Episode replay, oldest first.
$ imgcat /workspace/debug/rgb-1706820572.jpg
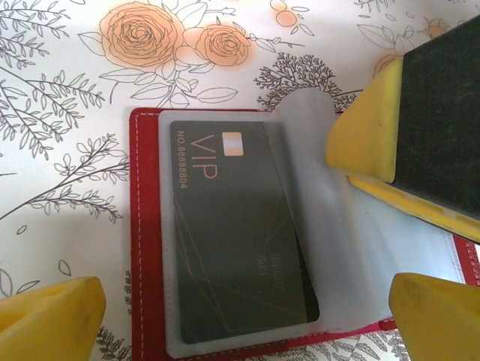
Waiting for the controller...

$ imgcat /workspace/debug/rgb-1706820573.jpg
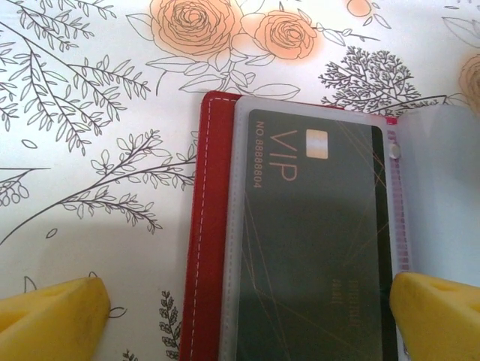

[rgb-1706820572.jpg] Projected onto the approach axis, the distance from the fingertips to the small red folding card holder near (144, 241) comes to 0.02 meters.
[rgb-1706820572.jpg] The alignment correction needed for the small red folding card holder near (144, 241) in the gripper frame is 0.04 meters left and 0.00 meters up.
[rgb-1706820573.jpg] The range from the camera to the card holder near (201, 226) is 0.10 meters.
